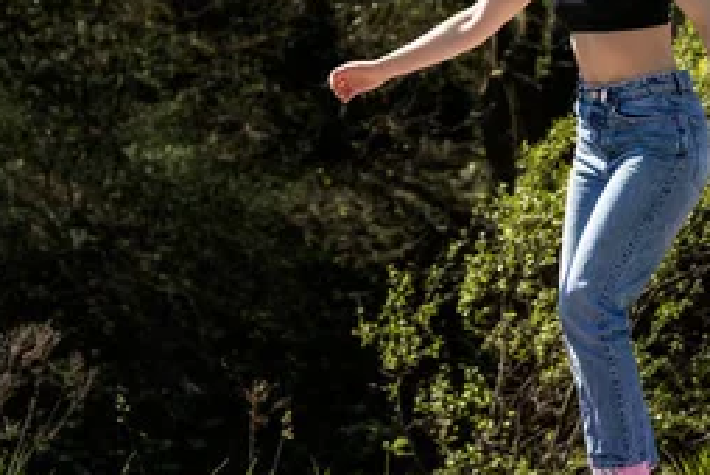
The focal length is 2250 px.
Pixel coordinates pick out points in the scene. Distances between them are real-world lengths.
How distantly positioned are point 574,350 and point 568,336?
0.04 meters

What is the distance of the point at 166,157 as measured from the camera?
17216 mm

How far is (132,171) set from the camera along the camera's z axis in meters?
17.2

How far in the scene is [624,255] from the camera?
6.00 meters

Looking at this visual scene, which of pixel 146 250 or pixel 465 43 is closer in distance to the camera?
pixel 465 43

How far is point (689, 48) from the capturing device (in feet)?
35.8

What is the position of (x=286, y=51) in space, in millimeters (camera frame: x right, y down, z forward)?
(-565, -1536, 18588)

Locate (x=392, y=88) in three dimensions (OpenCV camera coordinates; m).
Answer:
(0.31, -1.23, 18.53)

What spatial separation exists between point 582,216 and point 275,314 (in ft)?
35.0

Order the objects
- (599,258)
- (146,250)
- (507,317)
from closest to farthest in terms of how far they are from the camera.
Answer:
(599,258) → (507,317) → (146,250)

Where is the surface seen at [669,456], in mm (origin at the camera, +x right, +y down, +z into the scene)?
(1427, 996, 10167)

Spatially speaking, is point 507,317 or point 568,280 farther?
point 507,317

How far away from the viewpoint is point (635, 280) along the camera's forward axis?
6071mm

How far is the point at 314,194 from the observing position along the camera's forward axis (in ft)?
57.7

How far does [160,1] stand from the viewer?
18450 mm

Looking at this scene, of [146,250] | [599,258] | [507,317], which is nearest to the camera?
[599,258]

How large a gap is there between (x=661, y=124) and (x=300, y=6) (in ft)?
41.5

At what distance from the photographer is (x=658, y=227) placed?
19.8ft

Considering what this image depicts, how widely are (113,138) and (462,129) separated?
2898 mm

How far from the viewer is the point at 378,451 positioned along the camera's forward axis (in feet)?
51.7

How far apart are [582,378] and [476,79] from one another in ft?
38.6

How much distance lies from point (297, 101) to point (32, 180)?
2.63 metres
